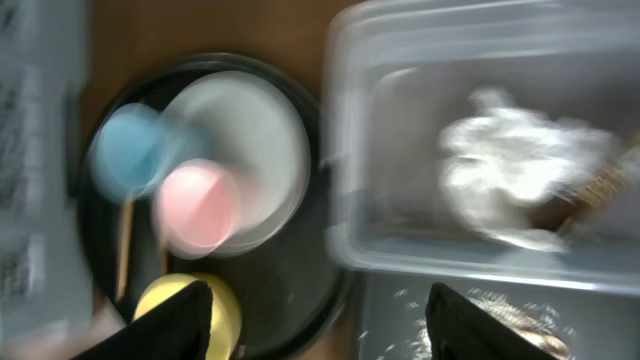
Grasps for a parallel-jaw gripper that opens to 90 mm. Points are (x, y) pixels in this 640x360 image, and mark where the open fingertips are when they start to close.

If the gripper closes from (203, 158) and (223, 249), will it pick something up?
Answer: Yes

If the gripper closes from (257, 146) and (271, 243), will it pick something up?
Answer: No

